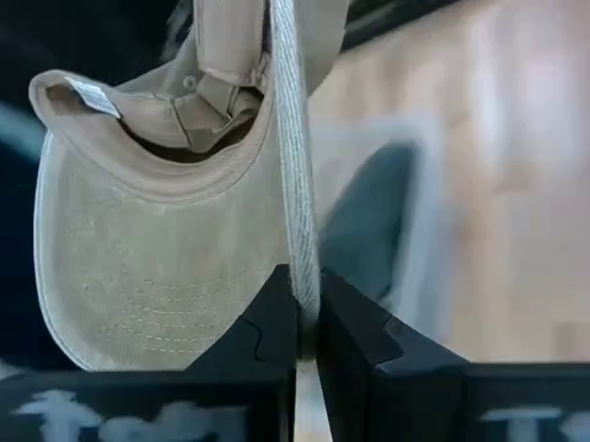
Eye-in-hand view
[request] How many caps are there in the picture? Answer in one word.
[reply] One
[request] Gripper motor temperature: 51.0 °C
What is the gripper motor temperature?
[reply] 51.0 °C
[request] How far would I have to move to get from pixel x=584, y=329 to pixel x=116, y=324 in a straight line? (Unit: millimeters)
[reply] 367 mm
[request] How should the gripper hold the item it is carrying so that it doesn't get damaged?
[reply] Hold it firmly but gently by its fabric edge, so it doesn't slip or get creased.
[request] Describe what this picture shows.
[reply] A beige fabric cap hangs close to the camera by a black gripper, with a blurry light wood-like surface and a dark teal object in the background.
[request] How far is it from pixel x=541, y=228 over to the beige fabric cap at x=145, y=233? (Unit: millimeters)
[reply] 359 mm
